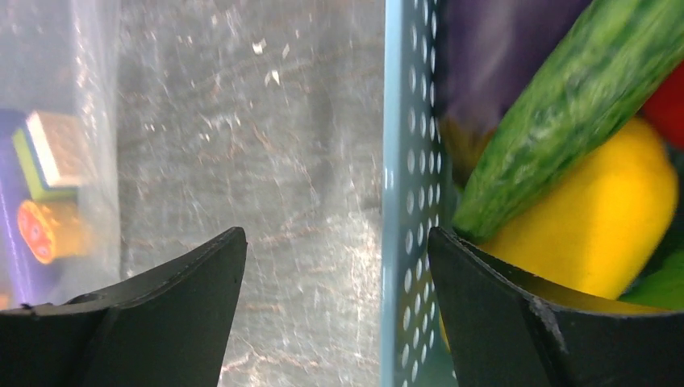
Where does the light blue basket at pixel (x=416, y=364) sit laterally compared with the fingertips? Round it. right by 3 cm
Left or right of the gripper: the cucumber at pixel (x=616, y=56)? right
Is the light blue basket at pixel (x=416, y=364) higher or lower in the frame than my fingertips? lower
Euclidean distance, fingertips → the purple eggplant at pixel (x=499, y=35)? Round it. 10 cm
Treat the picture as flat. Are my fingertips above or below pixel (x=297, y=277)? above
